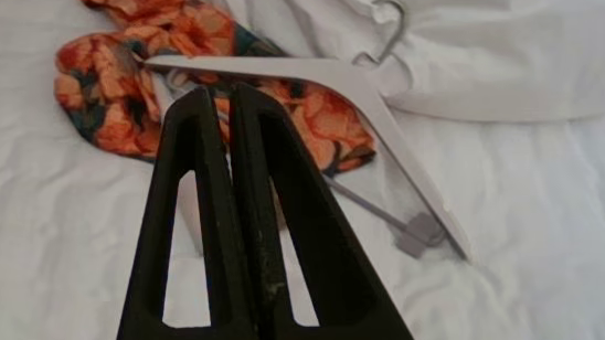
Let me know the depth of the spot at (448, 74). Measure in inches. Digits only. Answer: 35
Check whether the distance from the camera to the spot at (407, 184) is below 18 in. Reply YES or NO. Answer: NO
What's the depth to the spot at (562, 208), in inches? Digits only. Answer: 36
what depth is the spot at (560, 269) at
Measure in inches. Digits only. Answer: 34
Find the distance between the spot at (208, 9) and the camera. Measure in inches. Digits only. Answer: 37
